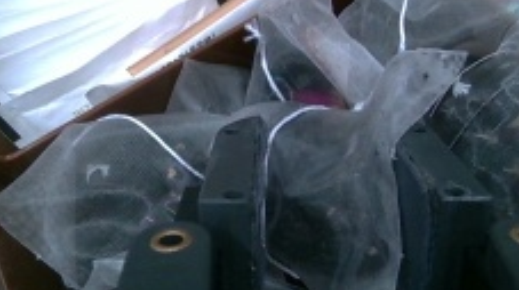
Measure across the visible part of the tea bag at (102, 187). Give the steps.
Physical size: about 4.2 cm
Opposite edges: (34, 249), (186, 114)
Size in pixels = sqrt((186 - 34)^2 + (249 - 114)^2) = 203 px
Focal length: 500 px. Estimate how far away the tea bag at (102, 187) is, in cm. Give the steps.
Depth = focal length * physical size / size in pixels = 500 * 4.2 / 203 = 10.3 cm
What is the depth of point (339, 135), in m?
0.09
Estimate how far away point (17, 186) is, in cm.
10.6
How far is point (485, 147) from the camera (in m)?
0.10
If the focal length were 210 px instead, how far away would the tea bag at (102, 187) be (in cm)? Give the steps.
Depth = focal length * physical size / size in pixels = 210 * 4.2 / 203 = 4.3 cm
